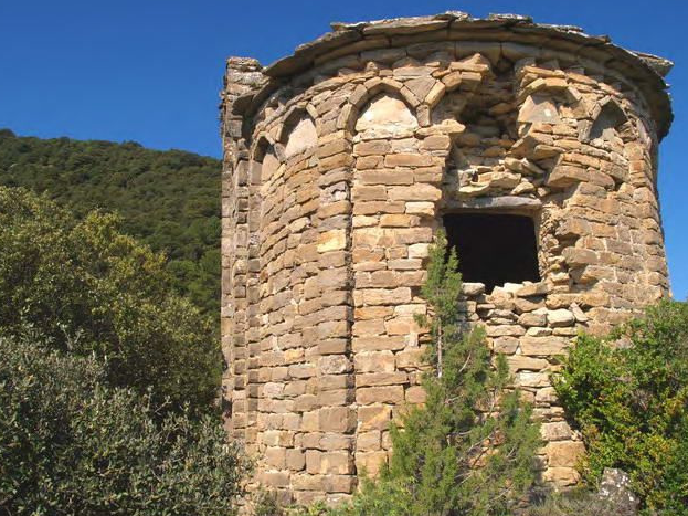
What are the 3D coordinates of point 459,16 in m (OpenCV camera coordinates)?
(1.27, -2.66, 6.89)

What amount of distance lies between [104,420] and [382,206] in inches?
140

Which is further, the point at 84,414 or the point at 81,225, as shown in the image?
the point at 81,225

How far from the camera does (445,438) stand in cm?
576

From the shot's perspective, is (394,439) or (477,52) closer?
(394,439)

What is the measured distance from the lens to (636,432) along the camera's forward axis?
19.4 feet

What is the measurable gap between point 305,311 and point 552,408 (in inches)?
112

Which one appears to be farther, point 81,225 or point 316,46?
point 81,225

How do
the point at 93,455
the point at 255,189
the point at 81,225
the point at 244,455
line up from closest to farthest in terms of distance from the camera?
the point at 93,455 < the point at 244,455 < the point at 255,189 < the point at 81,225

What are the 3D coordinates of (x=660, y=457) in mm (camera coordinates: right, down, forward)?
(2890, 1823, 5662)

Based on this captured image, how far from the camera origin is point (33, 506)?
5125mm

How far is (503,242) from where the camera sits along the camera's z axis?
11.0 metres

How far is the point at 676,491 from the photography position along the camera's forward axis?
18.1 ft

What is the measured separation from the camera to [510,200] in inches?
283

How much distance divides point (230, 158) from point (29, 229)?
435 centimetres

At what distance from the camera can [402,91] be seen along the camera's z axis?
278 inches

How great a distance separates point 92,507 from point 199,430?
5.03ft

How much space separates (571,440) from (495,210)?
2664mm

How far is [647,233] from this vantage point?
7.55 meters

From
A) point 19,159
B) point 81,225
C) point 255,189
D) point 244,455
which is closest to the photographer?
point 244,455

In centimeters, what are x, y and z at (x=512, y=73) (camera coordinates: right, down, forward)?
(199, -217, 738)

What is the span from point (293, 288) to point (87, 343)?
6.26 metres

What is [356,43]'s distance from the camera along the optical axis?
721 cm
